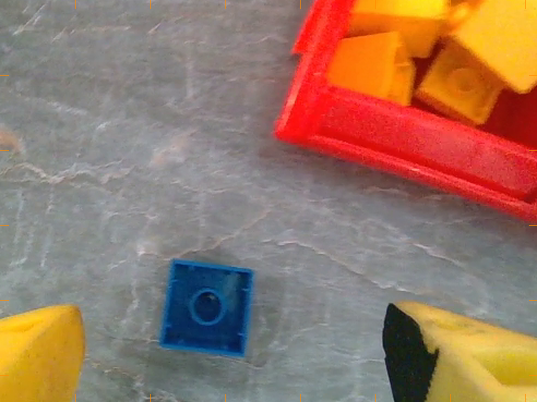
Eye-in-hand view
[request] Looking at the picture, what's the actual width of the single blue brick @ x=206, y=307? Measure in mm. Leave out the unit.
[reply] 32
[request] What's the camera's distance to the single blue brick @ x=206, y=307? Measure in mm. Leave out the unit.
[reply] 163
